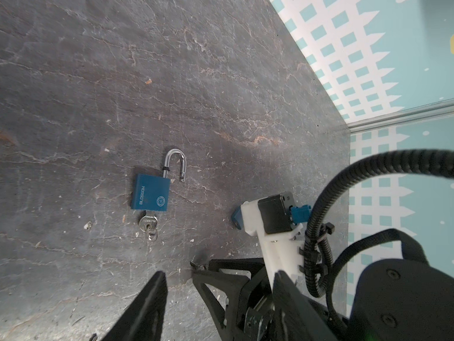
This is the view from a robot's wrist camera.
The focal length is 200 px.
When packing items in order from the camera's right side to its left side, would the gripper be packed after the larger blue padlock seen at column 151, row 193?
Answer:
No
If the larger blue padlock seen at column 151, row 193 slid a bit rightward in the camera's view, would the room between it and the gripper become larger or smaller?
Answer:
Smaller
